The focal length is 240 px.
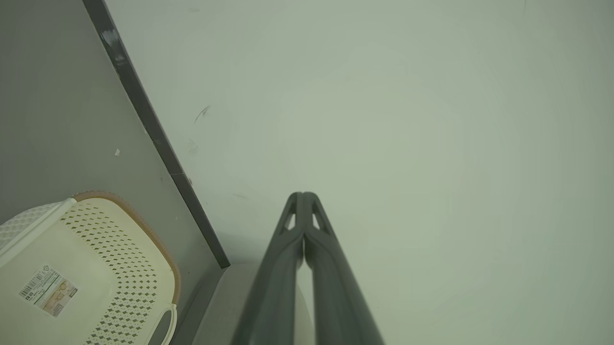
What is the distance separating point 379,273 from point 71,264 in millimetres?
874

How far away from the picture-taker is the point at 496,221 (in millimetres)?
652

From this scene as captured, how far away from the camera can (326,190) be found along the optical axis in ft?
2.27

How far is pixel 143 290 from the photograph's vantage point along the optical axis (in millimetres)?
502

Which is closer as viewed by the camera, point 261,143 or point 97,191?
point 97,191

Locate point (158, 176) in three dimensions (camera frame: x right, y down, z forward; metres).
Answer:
(-0.444, -0.023, 0.680)

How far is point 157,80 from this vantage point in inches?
22.35

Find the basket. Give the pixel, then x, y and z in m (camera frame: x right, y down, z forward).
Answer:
(125, 206), at (-0.317, 0.040, 0.392)

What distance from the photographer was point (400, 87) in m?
0.51

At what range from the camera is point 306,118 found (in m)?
0.58

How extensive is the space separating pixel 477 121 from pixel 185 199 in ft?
2.84

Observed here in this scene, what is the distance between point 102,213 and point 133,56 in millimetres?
393

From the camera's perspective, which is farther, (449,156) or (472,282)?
(472,282)

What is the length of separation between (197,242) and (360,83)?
0.76 m

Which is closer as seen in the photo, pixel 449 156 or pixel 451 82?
pixel 451 82

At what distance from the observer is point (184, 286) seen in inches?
29.57

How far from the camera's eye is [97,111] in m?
0.50

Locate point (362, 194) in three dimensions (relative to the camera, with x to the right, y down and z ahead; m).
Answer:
(0.158, 0.031, 0.680)
